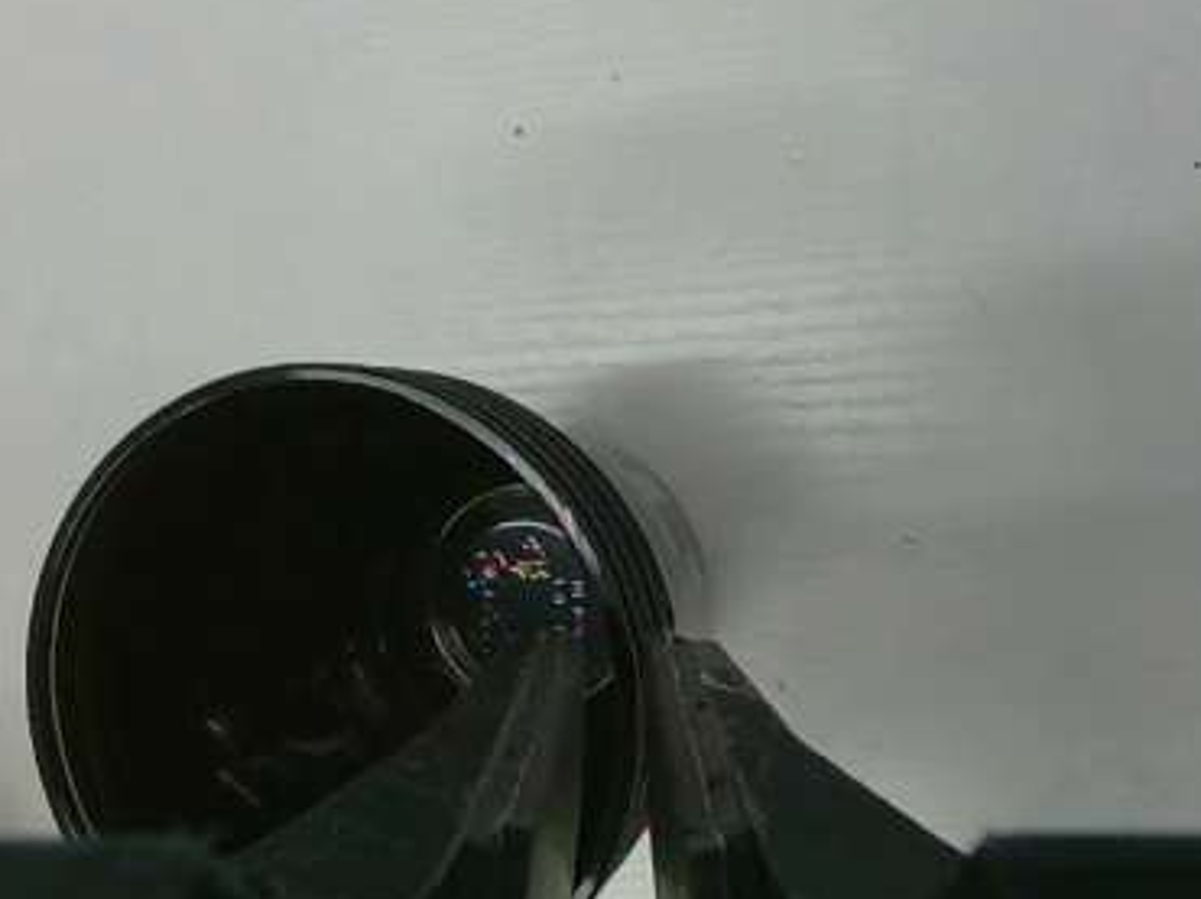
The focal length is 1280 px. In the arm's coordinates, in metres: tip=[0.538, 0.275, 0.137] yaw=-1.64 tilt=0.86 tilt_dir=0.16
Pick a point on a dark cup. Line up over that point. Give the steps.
Dark cup: at (303, 556)
Where the gripper would land: (594, 599)
Error right in the picture ~ -0.059 m
Error up in the picture ~ -0.003 m
Picture right, in the arm's axes = (cos(yaw), sin(yaw)) = (cos(-1.64), sin(-1.64)) = (-0.069, -0.998)
Picture up, in the arm's axes = (-sin(yaw), cos(yaw)) = (0.998, -0.069)
Move = error right * picture right + error up * picture up = -0.059 * (-0.069, -0.998) + (-0.003) * (0.998, -0.069) = (0.001, 0.059) m
Target = tip + move = (0.538, 0.275) + (0.001, 0.059) = (0.539, 0.334) m
Distance to move = sqrt(0.001**2 + 0.059**2) = 0.059 m
Lined up to begin with (within 0.02 m)? 0.059 >= 0.02, so no
